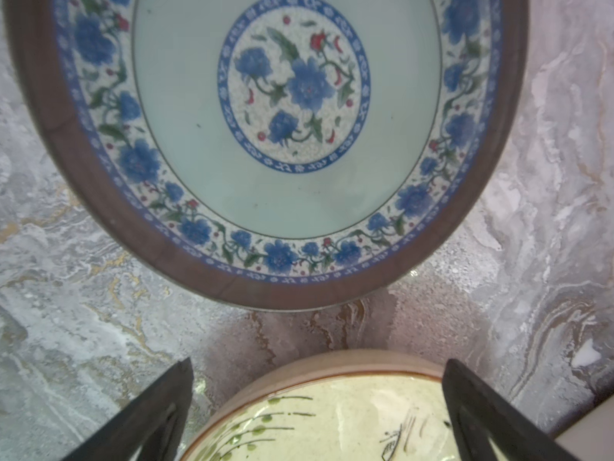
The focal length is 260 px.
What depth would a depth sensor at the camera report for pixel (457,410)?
8.4 centimeters.
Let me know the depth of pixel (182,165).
9.9 centimeters.
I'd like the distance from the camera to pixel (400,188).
10.6 centimeters.
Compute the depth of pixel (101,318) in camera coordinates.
12.4 centimeters.
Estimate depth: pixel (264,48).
8.8 centimeters.
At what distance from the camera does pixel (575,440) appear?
16.7 centimeters.
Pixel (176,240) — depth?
10.1 centimeters.
